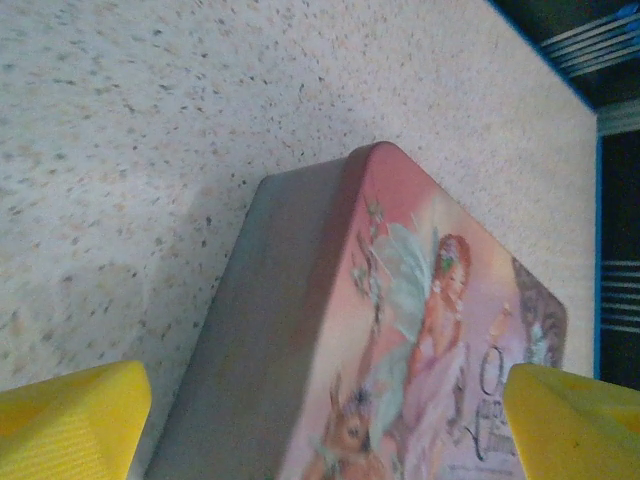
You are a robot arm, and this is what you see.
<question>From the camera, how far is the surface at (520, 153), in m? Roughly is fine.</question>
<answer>0.45 metres</answer>
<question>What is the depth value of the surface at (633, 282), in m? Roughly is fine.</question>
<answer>0.65 metres</answer>
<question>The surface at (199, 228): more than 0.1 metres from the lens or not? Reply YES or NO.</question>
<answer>YES</answer>
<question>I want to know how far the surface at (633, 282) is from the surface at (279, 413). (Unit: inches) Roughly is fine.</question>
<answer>30 inches</answer>
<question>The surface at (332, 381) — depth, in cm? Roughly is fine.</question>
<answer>14 centimetres</answer>
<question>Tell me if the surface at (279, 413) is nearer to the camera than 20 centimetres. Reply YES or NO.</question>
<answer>YES</answer>
